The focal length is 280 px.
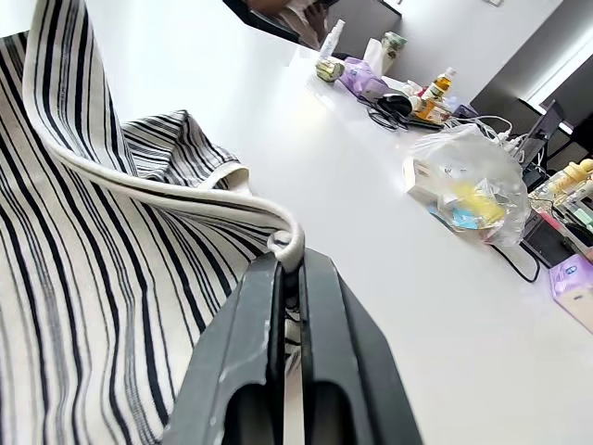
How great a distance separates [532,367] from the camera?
1.158ft

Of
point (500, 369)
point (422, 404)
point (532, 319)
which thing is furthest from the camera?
point (532, 319)

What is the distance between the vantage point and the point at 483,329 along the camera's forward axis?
0.36 metres

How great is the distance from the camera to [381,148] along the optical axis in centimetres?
63.0

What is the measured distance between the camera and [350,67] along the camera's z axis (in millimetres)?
833

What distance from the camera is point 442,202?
1.751 feet

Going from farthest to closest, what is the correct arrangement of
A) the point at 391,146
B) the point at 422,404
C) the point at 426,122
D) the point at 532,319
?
the point at 426,122 → the point at 391,146 → the point at 532,319 → the point at 422,404

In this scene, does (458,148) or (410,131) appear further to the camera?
(410,131)

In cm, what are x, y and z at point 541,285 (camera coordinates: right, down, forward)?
(47.2, 8.8, 53.7)

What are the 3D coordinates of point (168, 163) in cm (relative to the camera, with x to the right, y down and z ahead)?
(-12.1, -7.2, 26.9)

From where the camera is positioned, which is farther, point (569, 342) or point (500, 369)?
point (569, 342)

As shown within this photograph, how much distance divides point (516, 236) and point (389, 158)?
29.0 centimetres

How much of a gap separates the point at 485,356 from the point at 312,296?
36.2cm

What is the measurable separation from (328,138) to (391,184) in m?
0.15

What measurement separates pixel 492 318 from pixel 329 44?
89.0cm

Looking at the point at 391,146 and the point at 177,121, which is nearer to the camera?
the point at 177,121

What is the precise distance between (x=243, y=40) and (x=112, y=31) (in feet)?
1.11

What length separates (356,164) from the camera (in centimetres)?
51.6

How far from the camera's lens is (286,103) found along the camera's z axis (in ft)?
1.82

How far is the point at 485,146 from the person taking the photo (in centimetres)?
49.9

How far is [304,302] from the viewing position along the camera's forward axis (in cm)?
6.6

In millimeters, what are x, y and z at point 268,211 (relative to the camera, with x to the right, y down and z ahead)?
(-9, -9, 90)

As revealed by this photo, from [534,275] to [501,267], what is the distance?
111 mm
